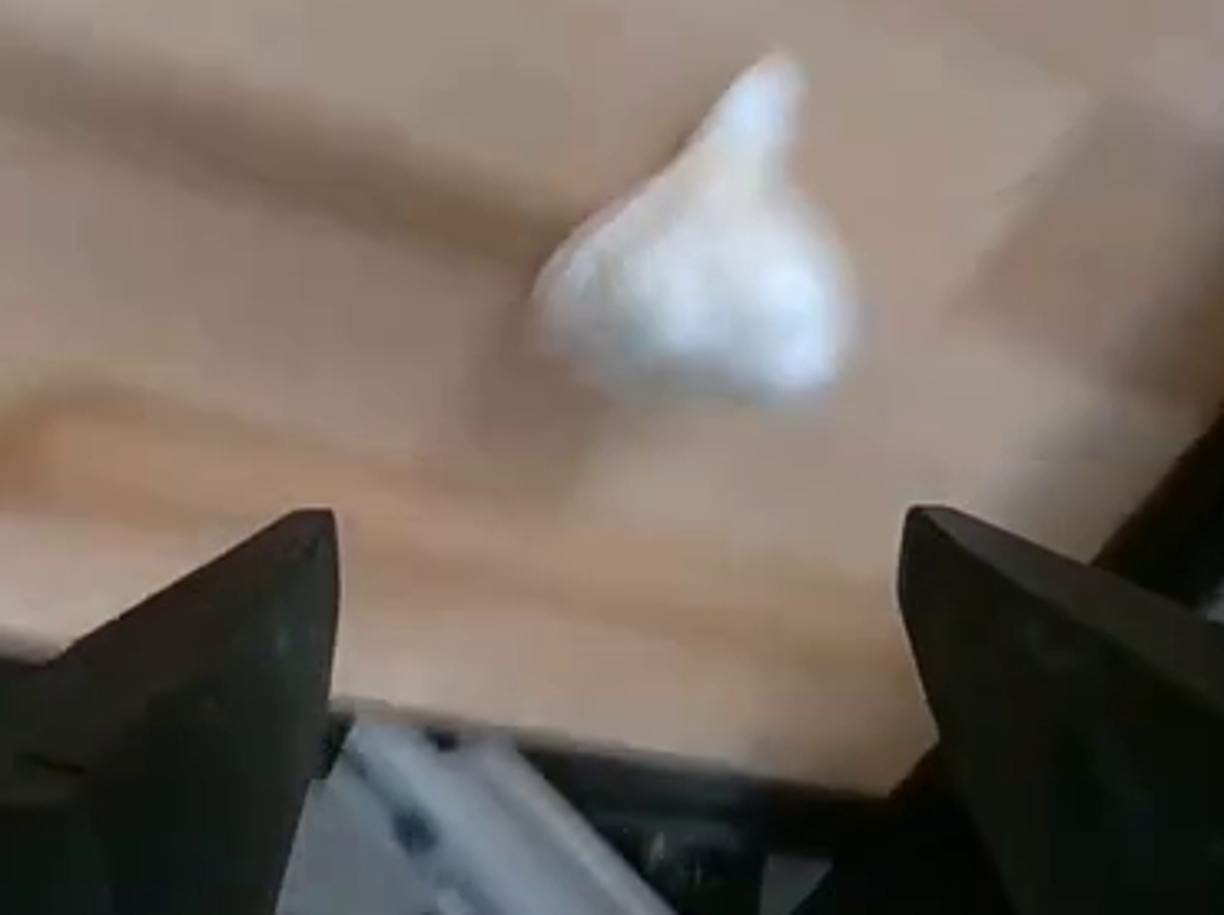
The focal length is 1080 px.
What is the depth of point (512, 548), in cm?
16.0
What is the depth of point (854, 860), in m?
0.204
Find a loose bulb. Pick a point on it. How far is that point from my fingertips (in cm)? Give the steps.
Where the fingertips would meet: pixel (648, 556), depth ≈ 10.9 cm
Loose bulb: pixel (701, 270), depth ≈ 11.4 cm
Ahead = object depth - fingertip depth = 11.4 - 10.9 = 0.5 cm
Right of the fingertips ≈ 0.6 cm
Down from the fingertips ≈ -2.9 cm
Distance = √(ahead² + right² + down²) = √(0.5² + 0.6² + (-2.9)²) = 3.0 cm
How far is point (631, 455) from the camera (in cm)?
15.3
